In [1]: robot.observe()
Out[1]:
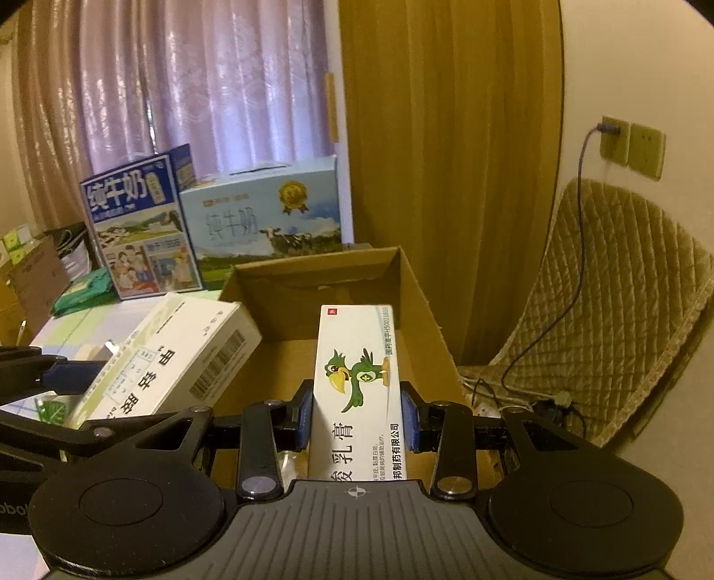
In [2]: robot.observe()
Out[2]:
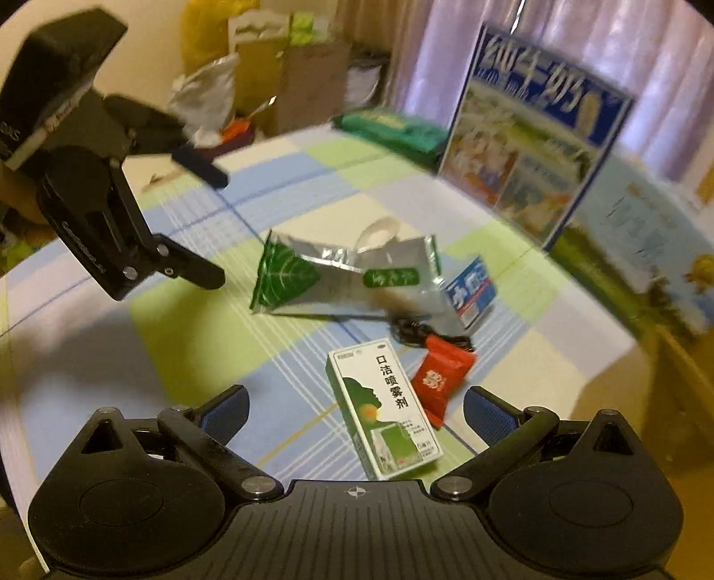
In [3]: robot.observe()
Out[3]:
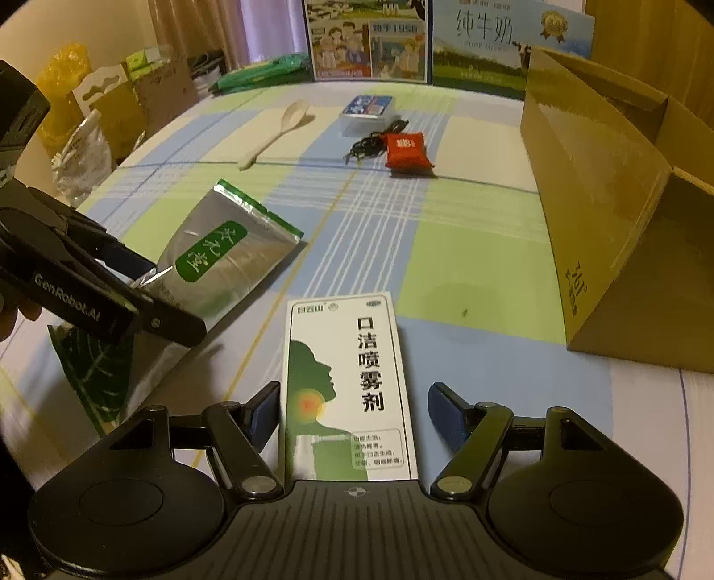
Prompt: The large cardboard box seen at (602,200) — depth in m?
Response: 0.139 metres

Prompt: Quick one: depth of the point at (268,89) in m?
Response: 0.536 metres

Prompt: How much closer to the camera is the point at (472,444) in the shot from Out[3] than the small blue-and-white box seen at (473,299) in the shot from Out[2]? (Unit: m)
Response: 0.241 metres

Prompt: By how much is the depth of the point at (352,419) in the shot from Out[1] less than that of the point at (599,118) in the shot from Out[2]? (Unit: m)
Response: 0.156 metres

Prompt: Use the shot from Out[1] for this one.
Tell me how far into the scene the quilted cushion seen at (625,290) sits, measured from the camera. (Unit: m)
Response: 0.435 metres

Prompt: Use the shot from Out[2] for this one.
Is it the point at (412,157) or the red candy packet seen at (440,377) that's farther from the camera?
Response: the point at (412,157)

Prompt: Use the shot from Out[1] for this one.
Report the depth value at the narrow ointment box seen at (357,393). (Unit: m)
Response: 0.129 metres

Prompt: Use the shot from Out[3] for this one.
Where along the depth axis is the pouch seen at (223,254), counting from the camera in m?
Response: 0.199 metres

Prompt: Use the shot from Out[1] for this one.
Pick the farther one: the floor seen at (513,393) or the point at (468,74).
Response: the floor seen at (513,393)

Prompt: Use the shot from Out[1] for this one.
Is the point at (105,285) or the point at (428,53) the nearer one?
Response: the point at (428,53)

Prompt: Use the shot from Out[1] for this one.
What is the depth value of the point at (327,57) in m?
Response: 1.083 metres

